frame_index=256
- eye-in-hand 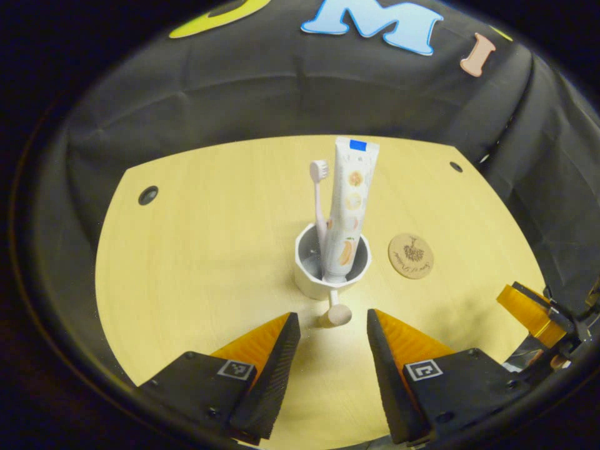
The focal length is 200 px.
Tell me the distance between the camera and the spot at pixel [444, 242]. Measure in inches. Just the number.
13.0
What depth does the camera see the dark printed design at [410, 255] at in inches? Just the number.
12.5
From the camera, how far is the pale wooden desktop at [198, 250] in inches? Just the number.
12.5
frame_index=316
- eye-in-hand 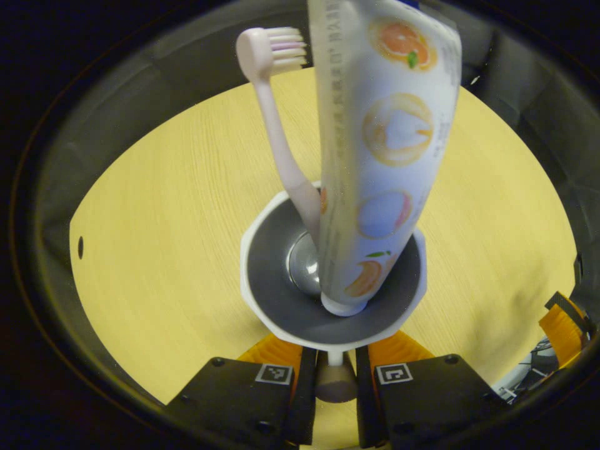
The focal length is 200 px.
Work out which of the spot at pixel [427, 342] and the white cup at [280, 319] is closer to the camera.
white cup at [280, 319]
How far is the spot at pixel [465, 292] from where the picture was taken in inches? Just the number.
5.9
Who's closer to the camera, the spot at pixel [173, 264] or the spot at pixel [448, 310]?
spot at pixel [448, 310]
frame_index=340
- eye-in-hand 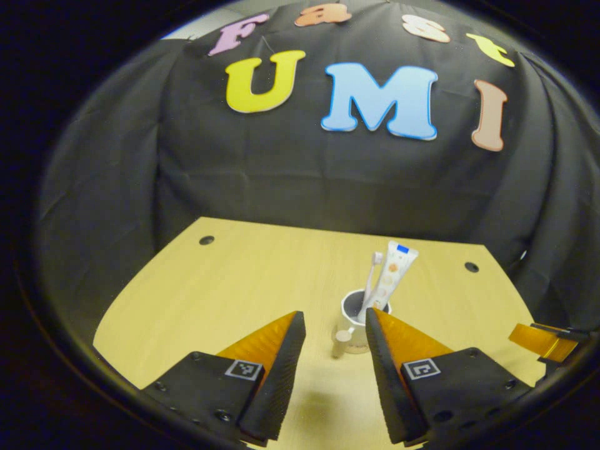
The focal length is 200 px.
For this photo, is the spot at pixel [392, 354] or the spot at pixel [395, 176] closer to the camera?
spot at pixel [392, 354]
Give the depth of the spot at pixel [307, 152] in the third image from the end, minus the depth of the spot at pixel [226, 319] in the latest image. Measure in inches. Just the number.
4.4
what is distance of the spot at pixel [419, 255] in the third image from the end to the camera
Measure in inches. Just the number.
12.5
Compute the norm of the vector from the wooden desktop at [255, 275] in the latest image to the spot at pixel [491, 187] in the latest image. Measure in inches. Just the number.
34.2
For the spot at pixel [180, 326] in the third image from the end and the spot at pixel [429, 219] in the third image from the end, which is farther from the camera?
spot at pixel [429, 219] in the third image from the end
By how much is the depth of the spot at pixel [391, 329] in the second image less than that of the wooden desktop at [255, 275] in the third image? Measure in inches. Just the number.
16.7
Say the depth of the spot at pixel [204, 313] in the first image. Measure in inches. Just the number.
10.2
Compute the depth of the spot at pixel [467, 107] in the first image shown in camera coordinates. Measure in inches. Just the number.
15.7
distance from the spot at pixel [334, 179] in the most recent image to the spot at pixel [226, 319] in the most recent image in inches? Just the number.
21.7
